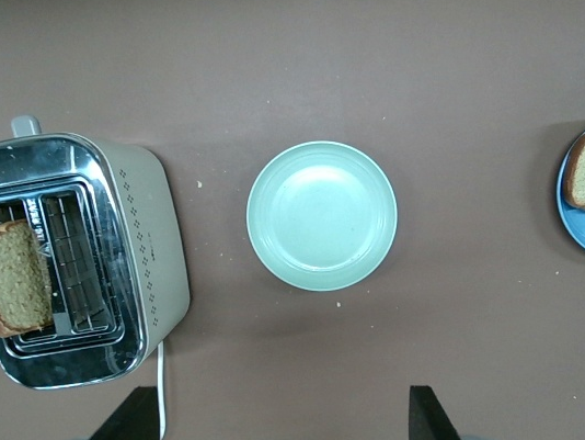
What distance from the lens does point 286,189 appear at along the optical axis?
57.5cm

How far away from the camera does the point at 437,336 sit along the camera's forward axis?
595mm

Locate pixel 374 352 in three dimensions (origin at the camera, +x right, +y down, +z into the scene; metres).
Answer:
(0.118, 0.191, 0.601)

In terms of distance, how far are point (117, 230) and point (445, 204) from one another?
0.413 meters

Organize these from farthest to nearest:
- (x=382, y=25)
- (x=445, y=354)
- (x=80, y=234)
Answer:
(x=445, y=354)
(x=382, y=25)
(x=80, y=234)

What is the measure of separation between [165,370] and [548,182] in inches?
23.74

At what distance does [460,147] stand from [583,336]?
32.9 cm

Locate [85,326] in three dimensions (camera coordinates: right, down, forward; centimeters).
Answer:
(-20.8, 10.7, 43.2)

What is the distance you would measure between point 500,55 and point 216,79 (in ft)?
1.242

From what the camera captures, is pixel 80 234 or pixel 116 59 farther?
pixel 116 59

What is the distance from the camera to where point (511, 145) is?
22.28 inches

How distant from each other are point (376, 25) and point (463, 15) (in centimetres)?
11.6

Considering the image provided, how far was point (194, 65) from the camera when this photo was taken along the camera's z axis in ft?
1.881

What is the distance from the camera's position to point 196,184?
1.931 ft

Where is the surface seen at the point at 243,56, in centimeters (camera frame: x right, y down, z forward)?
(-6.4, -21.5, 57.0)

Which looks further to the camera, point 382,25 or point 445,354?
point 445,354

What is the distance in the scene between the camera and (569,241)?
22.62 inches

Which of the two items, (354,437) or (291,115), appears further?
(354,437)

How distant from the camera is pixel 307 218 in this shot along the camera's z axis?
0.580 metres

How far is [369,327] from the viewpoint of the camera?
598mm

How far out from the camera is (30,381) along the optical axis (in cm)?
43.3

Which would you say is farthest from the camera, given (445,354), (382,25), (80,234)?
(445,354)

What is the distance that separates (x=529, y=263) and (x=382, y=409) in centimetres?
29.8
